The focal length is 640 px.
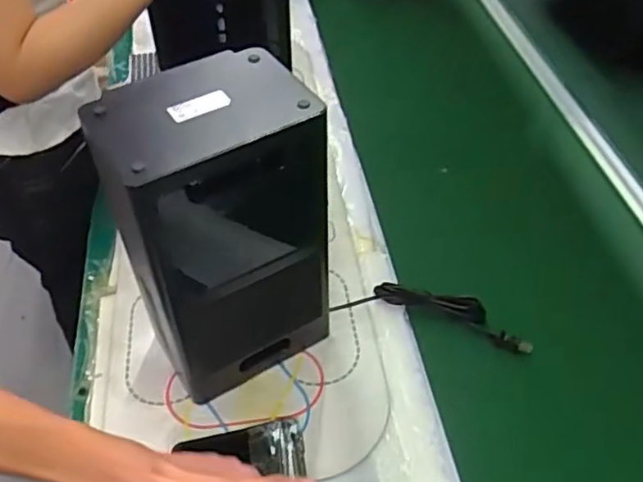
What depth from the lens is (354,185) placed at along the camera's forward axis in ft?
3.408

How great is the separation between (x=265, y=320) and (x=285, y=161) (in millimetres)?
227

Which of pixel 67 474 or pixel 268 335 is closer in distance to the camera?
pixel 67 474

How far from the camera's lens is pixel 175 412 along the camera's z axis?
30.17 inches

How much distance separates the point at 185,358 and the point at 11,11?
0.445 m

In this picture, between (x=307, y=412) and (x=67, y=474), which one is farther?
(x=307, y=412)

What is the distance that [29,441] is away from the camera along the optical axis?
0.394 meters

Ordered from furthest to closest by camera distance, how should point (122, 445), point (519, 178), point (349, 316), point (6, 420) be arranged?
point (519, 178), point (349, 316), point (122, 445), point (6, 420)

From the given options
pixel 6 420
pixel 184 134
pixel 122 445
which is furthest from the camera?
pixel 184 134

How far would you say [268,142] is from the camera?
1.798ft

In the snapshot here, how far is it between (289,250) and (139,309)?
0.298 m

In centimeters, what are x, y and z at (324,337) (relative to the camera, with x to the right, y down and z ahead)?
(0.4, 12.4, 82.5)

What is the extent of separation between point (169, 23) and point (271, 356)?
58.8cm

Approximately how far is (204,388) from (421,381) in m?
0.259

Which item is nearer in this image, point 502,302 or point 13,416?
point 13,416

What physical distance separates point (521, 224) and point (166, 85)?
1.407 meters

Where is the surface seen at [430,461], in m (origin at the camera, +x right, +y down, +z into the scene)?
(0.121, 0.243, 0.708)

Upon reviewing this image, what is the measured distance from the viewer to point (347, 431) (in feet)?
2.406

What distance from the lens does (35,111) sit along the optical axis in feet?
2.897

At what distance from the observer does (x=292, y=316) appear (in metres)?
0.742

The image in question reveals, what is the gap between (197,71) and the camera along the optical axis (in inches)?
23.81

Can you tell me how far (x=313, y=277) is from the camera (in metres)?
0.704

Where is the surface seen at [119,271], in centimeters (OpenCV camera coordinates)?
(-28.0, 4.3, 88.7)
